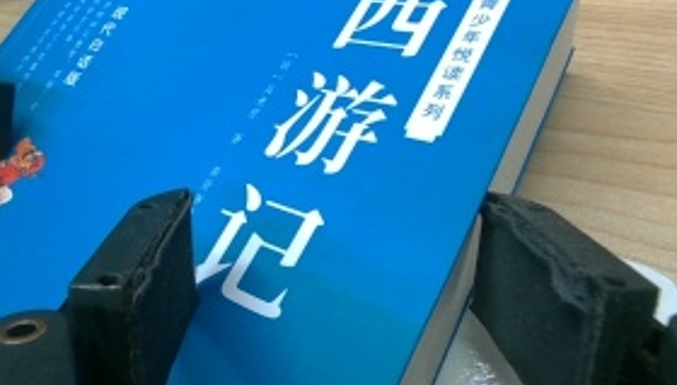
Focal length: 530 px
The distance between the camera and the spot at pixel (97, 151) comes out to 135 mm.
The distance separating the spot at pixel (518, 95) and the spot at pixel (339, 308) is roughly 57 mm.
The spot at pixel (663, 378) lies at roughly 63 mm from the camera.
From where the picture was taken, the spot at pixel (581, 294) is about 69 mm away.
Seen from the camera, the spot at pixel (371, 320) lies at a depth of 97 mm.
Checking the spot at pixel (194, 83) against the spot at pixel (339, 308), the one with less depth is the spot at pixel (339, 308).
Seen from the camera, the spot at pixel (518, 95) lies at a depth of 112 mm.
